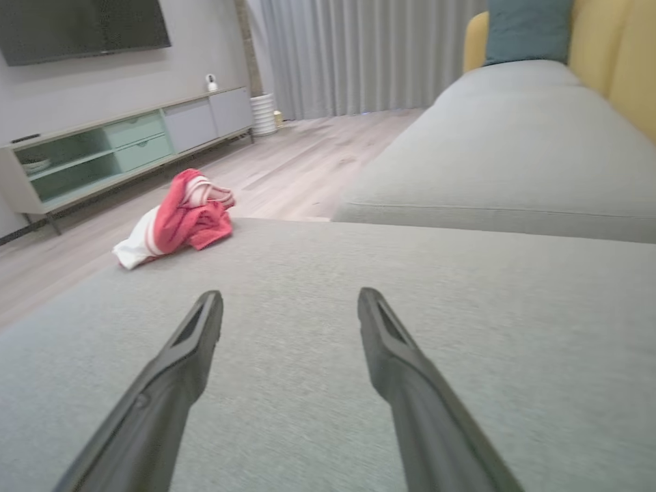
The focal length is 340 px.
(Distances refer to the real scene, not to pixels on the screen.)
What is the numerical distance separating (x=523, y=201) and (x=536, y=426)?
428 millimetres

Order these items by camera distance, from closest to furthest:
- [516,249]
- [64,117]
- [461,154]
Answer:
[516,249]
[461,154]
[64,117]

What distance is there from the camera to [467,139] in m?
0.770

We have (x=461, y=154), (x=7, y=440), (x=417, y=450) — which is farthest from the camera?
(x=461, y=154)

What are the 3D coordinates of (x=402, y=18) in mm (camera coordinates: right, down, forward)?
(667, -2060, 3282)

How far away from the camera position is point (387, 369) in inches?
3.20

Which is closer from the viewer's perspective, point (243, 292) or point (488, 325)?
point (488, 325)

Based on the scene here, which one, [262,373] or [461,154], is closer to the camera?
[262,373]

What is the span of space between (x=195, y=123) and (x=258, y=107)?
0.929m

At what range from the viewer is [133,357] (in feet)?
0.895

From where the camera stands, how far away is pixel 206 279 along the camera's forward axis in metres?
0.370

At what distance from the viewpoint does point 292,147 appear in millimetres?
2802

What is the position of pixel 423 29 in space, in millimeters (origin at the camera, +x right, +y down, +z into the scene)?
(841, -1942, 3257)

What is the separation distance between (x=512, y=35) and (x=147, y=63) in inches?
98.30

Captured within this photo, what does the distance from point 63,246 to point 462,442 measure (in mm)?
2038

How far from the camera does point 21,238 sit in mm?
1778

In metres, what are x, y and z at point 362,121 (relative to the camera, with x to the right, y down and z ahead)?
(0.313, -1.166, 3.339)

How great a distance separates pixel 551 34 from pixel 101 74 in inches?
112.14

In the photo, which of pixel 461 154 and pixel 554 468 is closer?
pixel 554 468

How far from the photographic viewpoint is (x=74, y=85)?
202.6 cm

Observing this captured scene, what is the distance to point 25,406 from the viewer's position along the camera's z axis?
0.803 ft

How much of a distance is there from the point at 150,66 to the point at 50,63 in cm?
75.3

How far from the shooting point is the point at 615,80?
3.926 feet
